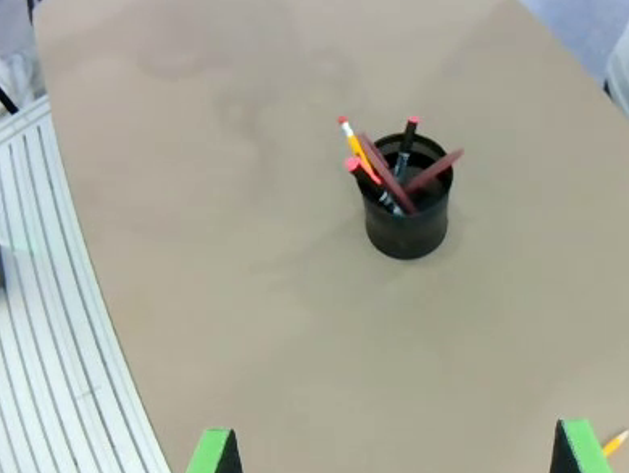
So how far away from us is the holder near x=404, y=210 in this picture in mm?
526 mm
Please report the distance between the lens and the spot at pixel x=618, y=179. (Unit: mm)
560 mm
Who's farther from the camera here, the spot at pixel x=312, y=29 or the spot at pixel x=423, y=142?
the spot at pixel x=312, y=29
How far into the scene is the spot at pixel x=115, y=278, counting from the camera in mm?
610 mm
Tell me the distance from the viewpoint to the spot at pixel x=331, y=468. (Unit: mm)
494 mm
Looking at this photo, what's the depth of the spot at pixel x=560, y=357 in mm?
499 mm
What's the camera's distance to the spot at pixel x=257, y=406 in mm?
530 mm
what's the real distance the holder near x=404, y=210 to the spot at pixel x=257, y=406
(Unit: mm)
225 mm
